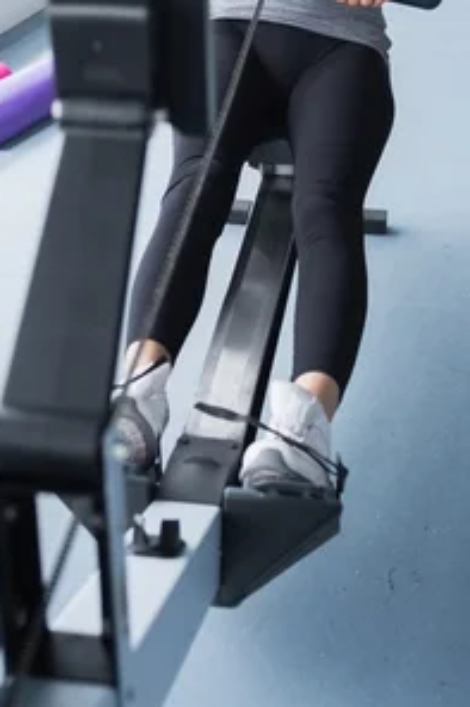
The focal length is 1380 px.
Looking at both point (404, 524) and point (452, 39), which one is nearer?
point (404, 524)

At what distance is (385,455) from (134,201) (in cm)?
142

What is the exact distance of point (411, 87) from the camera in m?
4.06

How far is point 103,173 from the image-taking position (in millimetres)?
1032

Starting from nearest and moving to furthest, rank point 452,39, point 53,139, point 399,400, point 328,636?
point 328,636 < point 399,400 < point 53,139 < point 452,39

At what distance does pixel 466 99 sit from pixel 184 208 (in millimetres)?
2059

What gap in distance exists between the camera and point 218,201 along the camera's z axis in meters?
2.14

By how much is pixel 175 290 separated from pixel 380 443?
55 centimetres

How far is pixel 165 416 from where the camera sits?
195 cm

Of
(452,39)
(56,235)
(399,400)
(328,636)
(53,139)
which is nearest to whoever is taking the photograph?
(56,235)

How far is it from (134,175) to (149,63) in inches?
3.4

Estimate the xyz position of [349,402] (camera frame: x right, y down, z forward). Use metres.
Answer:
(0.20, 0.09, 2.52)

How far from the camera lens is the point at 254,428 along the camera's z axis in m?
2.00

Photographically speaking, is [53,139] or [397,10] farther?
[397,10]

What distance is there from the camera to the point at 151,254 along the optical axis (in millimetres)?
2093

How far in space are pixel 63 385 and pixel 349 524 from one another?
127cm

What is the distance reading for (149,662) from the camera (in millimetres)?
1247

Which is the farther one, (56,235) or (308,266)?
(308,266)

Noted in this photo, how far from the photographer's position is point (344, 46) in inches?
87.8

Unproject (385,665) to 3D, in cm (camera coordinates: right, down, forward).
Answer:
(20, 42, 192)

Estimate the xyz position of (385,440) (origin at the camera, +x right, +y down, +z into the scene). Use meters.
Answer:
(0.26, 0.15, 2.41)

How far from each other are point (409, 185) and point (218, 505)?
184cm

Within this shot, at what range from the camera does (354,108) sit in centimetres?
215
